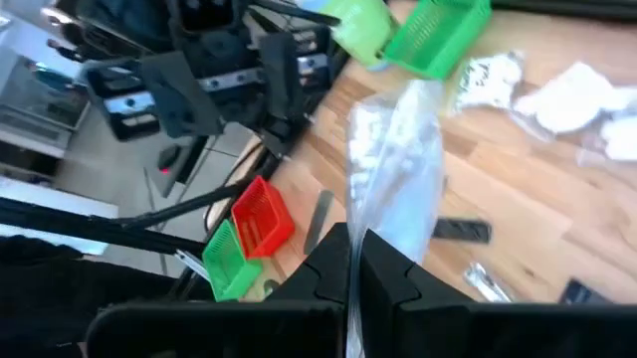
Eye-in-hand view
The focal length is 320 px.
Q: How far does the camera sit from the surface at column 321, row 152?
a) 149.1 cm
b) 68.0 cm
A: b) 68.0 cm
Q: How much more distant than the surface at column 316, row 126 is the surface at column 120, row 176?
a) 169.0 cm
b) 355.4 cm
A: b) 355.4 cm
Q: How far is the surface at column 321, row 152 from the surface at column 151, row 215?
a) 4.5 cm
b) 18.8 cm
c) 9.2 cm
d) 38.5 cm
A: d) 38.5 cm
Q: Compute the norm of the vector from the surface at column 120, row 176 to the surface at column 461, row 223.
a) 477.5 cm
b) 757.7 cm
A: a) 477.5 cm
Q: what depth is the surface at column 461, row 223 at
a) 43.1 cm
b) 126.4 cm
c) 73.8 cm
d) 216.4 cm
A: a) 43.1 cm
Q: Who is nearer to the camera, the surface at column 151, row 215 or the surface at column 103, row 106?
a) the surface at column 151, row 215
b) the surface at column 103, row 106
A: b) the surface at column 103, row 106
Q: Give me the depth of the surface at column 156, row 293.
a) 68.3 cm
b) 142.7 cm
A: b) 142.7 cm
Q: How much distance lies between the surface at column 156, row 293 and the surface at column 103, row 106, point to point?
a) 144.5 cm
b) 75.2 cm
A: a) 144.5 cm
